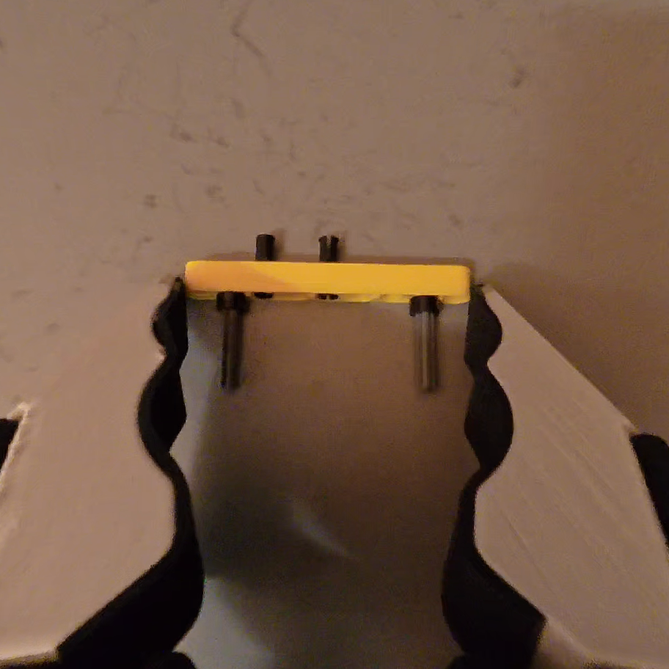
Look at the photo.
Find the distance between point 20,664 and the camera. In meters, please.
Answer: I'd estimate 0.06 m.
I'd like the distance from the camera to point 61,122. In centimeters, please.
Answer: Its depth is about 16 cm.
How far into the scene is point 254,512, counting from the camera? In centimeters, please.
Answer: It's about 14 cm away.
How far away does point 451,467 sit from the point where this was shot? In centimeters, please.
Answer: Point 451,467 sits about 14 cm away.
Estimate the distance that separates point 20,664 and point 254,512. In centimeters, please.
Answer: My estimate is 8 cm.
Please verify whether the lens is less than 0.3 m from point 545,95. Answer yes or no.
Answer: yes
